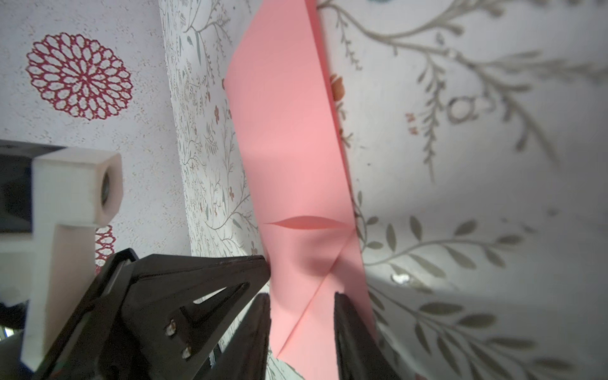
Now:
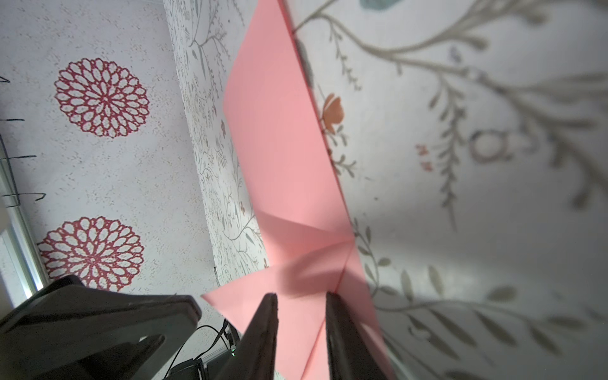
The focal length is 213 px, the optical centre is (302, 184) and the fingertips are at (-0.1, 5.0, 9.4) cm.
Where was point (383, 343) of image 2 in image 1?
[366, 296]
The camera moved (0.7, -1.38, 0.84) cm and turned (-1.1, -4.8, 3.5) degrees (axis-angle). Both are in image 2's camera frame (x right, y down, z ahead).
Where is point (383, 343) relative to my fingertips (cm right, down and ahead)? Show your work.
Same point in image 1: (366, 296)
Lens distortion: small
With the camera's turn undone = (366, 296) rotated by (1.1, 4.8, -3.5) degrees = (392, 289)
Shift in y = 289 − 343 = -54 px
Pixels from centre = 289 − 184 = 105 px
Depth = (focal length × move down − pixels from centre × move ahead) / shift = (213 × (-1.38) − 105 × 0.84) / (-54) = (-293.94 − 88.2) / (-54) = -382.14 / (-54) = 7.1 cm
Right of the camera ≈ 2.7 cm
Down from the camera ≈ 5.0 cm
Offset = (right, down, depth) − fingertips = (2.7, 5.0, 7.1) − (-0.1, 5.0, 9.4) = (2.8, 0.0, -2.3) cm
If I closed now, would that point be between the fingertips? maybe
